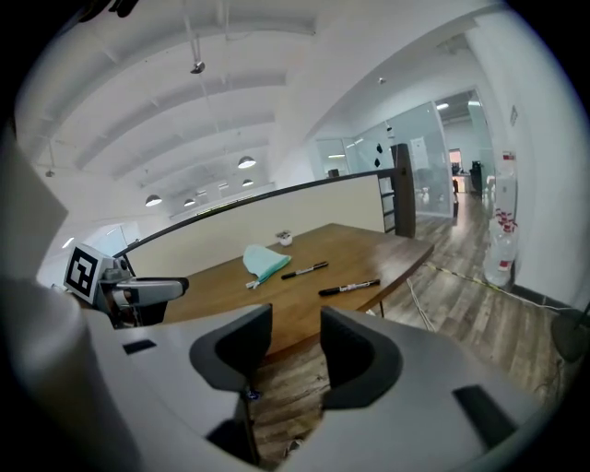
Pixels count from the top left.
Give me the range from the camera to point (377, 164). In m, please. A rough figure will do. Digits only.
Answer:
3.2
Give me the range from the camera to point (288, 207). In m, please. A rough figure will do. Digits only.
Answer:
0.8
Give me the range from the camera to point (272, 244). In m, please. A rough figure will do. Digits only.
Answer:
0.8
Give me the range from the camera to point (261, 328). In m, please. A rough figure will do. Digits only.
Answer:
0.1
Give me the range from the camera to point (267, 112). In m, please. A rough figure will do. Digits only.
Answer:
3.0
Give me the range from the camera to point (352, 162). In m, please. A rough figure will do. Digits only.
Answer:
3.7
what is distance of point (418, 208) to the camera
In m, please. A rough figure will do. Digits only.
Answer:
2.5
